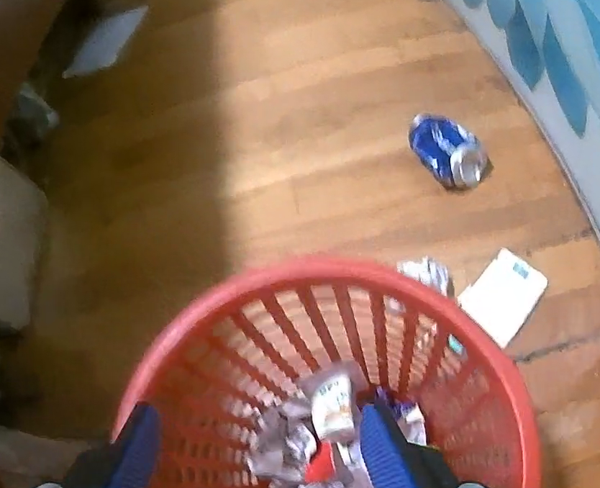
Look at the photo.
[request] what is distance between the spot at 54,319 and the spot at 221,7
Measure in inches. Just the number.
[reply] 31.4
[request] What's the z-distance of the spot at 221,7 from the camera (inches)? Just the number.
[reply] 37.6
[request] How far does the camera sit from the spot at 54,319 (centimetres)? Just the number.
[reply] 63.3
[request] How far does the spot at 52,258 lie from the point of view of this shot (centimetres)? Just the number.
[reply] 69.9
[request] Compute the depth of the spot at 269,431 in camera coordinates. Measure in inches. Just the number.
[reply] 15.7
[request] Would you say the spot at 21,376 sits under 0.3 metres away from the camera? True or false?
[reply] false
